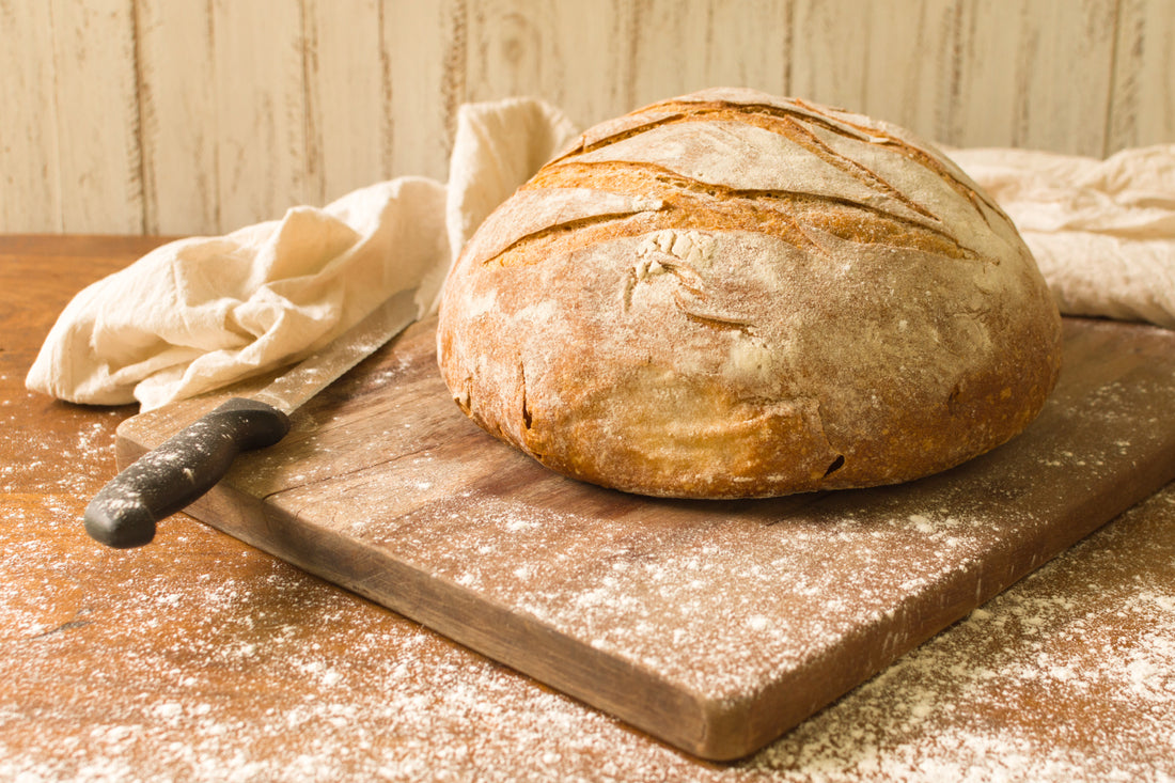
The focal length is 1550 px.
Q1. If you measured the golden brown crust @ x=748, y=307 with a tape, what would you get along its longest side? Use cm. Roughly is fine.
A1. Estimated 25 cm.

